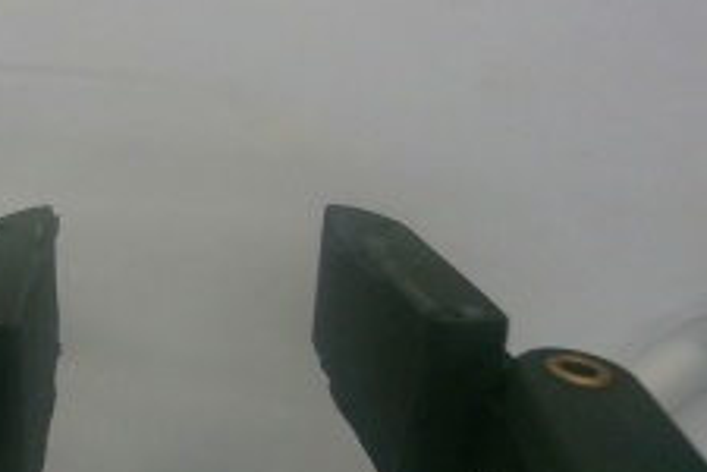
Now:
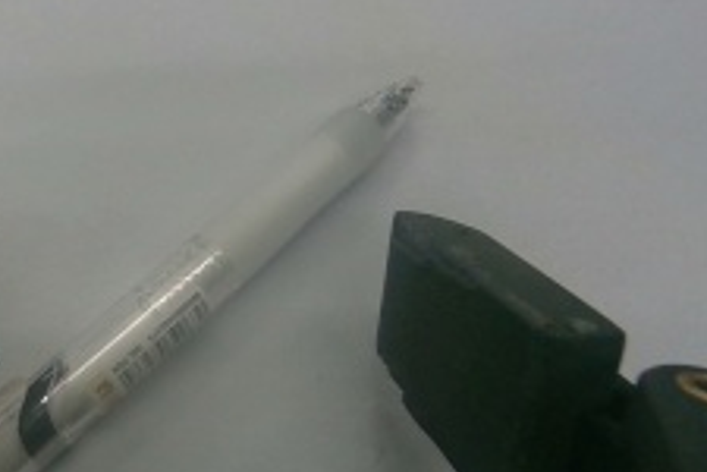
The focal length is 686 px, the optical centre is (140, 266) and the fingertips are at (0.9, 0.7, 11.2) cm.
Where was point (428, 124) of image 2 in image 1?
out of view
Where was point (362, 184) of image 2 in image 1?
out of view
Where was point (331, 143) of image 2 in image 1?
[691, 346]
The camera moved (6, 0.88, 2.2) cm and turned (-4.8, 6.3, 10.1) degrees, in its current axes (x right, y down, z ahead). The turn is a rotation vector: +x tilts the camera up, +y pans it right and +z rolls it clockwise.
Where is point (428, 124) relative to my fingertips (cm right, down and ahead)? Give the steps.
Same point in image 1: out of view, so can't triangulate
Estimated depth: about 13.5 cm
Right of the camera = (x - centre x) * depth / focal length = (428 - 140) * 13.5 / 686 = 5.7 cm
Down from the camera = (y - centre y) * depth / focal length = (124 - 266) * 13.5 / 686 = -2.8 cm
From the fingertips = (right, down, depth) - fingertips = (5.7, -2.8, 13.5) - (0.9, 0.7, 11.2) = (4.8, -3.5, 2.3) cm
Would closing now pinch that exact spot? no
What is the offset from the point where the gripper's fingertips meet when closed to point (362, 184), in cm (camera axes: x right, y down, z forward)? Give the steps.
Same point in image 1: out of view, so can't triangulate
Estimated depth: about 13.0 cm
Right of the camera = (x - centre x) * depth / focal length = (362 - 140) * 13.0 / 686 = 4.2 cm
Down from the camera = (y - centre y) * depth / focal length = (184 - 266) * 13.0 / 686 = -1.6 cm
From the fingertips = (right, down, depth) - fingertips = (4.2, -1.6, 13.0) - (0.9, 0.7, 11.2) = (3.3, -2.3, 1.8) cm
Would closing now pinch that exact spot? no
